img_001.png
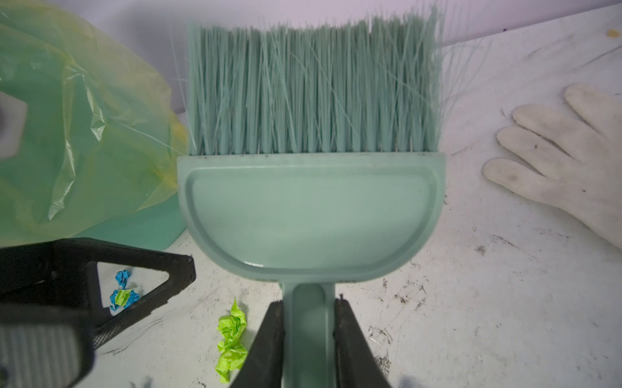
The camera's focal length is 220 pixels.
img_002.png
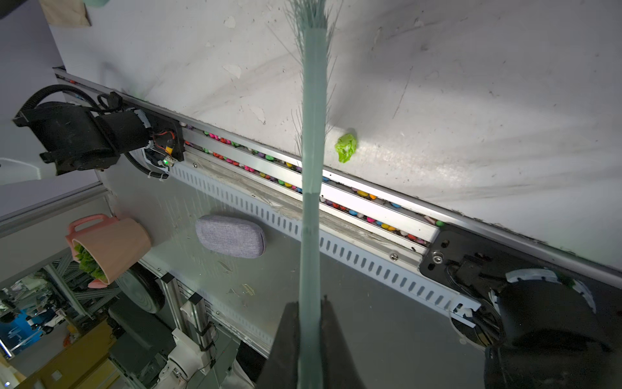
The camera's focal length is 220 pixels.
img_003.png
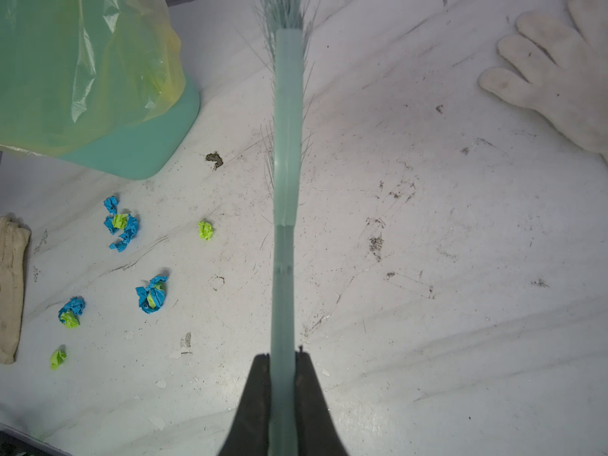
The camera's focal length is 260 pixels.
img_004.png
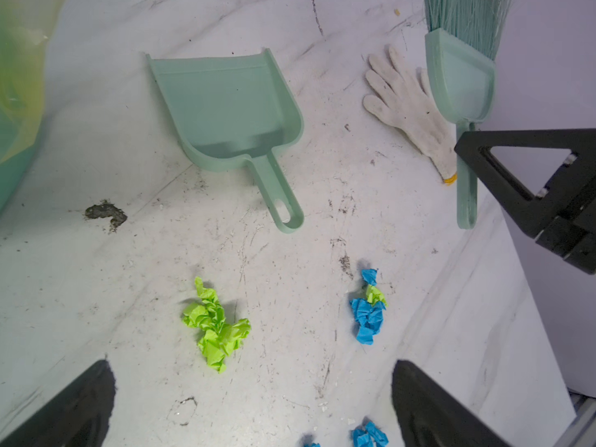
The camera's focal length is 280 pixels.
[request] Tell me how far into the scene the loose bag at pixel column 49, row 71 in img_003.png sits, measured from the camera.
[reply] That's 0.193 metres.
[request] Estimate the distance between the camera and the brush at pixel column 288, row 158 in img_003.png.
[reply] Somewhere near 0.090 metres.
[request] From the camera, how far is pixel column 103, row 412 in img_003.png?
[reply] It's about 0.360 metres away.
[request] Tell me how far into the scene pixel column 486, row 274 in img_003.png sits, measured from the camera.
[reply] Looks like 0.291 metres.
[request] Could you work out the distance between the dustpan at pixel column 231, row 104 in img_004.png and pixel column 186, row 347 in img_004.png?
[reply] Around 0.237 metres.
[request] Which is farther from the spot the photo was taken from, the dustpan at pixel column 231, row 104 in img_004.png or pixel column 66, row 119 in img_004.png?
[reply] Farther: the dustpan at pixel column 231, row 104 in img_004.png
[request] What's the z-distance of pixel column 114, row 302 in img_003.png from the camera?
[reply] Depth: 0.379 metres.
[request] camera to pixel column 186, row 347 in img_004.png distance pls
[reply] The camera is 0.234 metres from pixel column 186, row 347 in img_004.png.
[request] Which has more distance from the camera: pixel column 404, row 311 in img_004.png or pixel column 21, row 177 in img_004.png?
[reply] I'd go with pixel column 404, row 311 in img_004.png.
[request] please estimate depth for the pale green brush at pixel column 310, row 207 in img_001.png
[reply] 0.092 metres, roughly.
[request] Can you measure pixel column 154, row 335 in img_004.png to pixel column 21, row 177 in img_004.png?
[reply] ~0.161 metres
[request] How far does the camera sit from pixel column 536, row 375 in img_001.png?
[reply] Roughly 0.167 metres from the viewpoint.
